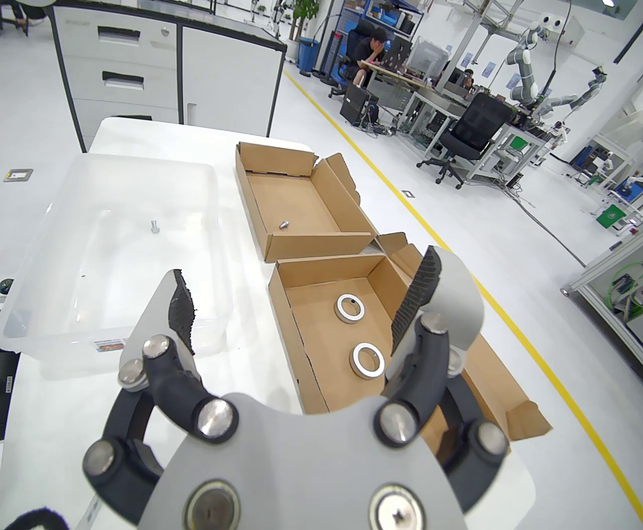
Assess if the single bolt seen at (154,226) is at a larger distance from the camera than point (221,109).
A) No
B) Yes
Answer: A)
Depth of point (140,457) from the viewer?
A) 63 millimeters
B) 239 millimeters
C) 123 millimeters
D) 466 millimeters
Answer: A)
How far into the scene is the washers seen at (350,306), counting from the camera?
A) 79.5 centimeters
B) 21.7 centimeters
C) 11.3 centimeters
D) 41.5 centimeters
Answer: D)
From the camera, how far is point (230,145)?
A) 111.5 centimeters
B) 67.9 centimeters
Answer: B)
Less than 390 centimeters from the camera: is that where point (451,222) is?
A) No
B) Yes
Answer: B)
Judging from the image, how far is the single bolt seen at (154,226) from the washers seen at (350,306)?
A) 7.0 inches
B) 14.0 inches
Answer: B)
